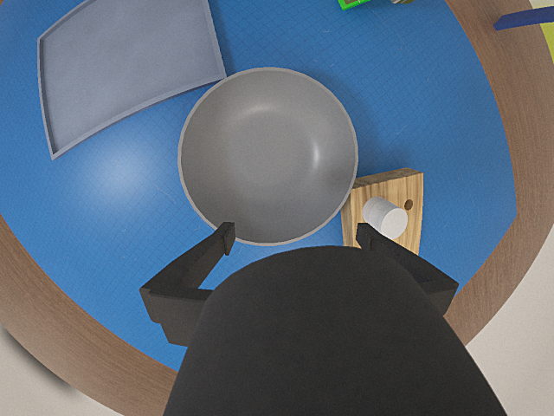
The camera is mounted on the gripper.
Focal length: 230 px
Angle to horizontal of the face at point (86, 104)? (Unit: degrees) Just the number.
0
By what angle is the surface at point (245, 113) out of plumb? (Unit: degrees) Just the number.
59
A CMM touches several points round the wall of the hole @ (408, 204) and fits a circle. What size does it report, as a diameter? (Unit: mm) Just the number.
13
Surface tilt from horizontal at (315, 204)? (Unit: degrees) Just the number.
53
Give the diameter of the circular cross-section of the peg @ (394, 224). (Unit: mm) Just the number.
31
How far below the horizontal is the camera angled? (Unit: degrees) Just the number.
70
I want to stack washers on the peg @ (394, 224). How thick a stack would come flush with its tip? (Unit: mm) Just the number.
37
